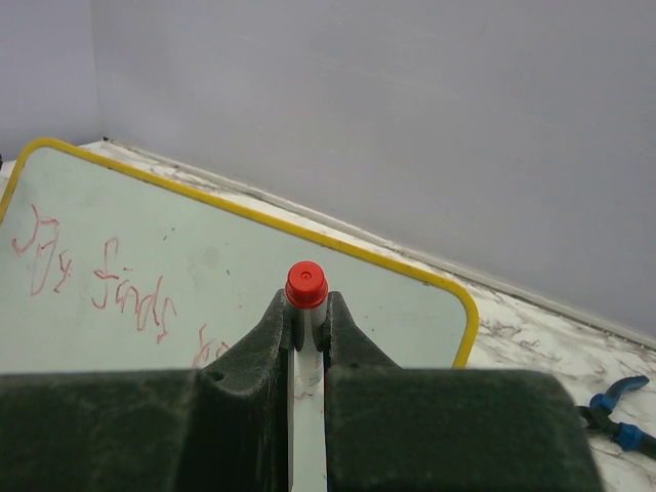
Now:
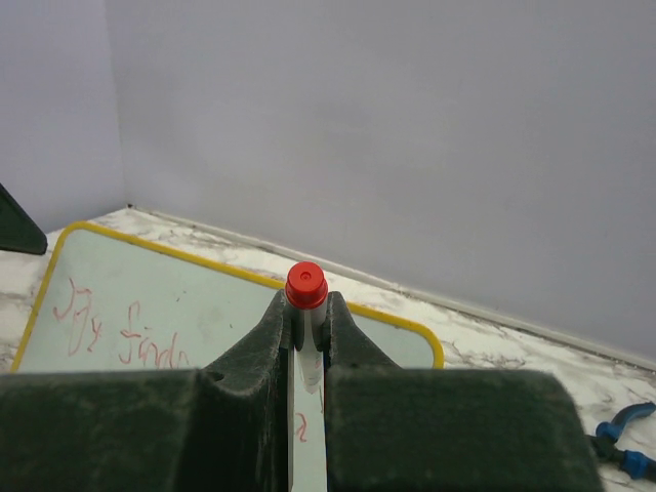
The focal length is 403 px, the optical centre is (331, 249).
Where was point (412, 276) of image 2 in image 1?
[408, 234]
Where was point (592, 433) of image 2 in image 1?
[586, 404]
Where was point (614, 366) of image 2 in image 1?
[606, 338]
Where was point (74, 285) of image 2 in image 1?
[38, 213]
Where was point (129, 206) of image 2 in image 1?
[105, 139]
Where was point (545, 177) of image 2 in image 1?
[563, 138]
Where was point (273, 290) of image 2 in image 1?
[280, 233]
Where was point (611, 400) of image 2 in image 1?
[604, 371]
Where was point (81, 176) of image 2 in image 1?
[50, 100]
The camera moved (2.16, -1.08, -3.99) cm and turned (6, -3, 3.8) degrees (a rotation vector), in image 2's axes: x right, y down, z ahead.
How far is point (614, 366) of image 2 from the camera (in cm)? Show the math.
Match in image 1: (606, 338)
Lens distortion: small
Without the rotation = (606, 338) rotated by (-6, 3, -3.8) degrees = (654, 367)
Parallax in x = 654 - 614 = 40 px
Pixels from centre = 654 - 331 = 323 px
Depth = (focal length * move right - pixels from centre * move ahead) / parallax = (403 * 2.16 - 323 * (-3.99)) / 40 = (870.48 - (-1288.77)) / 40 = 2159.25 / 40 = 54.0 cm
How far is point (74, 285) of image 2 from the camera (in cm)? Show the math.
Match in image 1: (38, 213)
Lens distortion: small
Without the rotation = (38, 213) rotated by (-6, 3, -3.8) degrees = (69, 274)
Parallax in y = 274 - 285 = -11 px
Pixels from centre = 274 - 249 = 25 px
Depth = (focal length * move down - pixels from centre * move ahead) / parallax = (403 * (-1.08) - 25 * (-3.99)) / (-11) = (-435.24 - (-99.75)) / (-11) = -335.49 / (-11) = 30.5 cm
